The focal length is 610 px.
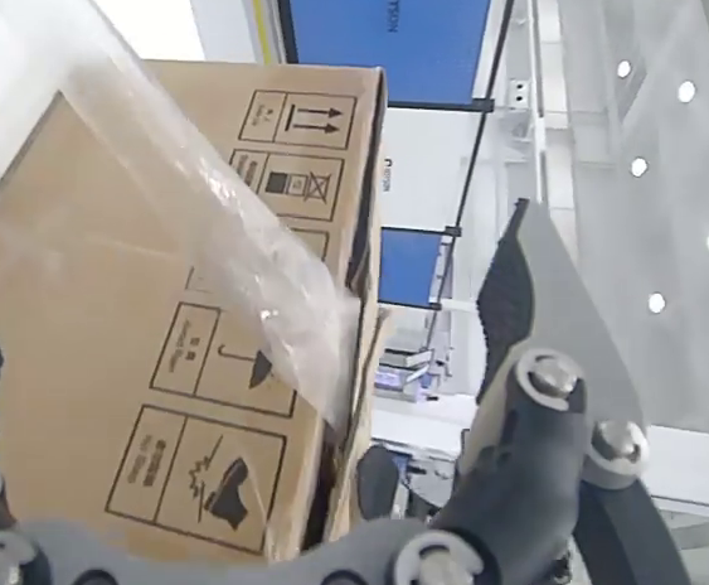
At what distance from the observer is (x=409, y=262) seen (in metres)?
5.115

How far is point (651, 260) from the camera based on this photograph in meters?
8.944

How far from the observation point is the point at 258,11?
2691mm

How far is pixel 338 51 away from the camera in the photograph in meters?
3.069

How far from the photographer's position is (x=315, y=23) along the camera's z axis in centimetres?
289.3

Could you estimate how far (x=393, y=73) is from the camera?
319.2 cm

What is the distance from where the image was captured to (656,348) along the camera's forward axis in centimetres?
882.1
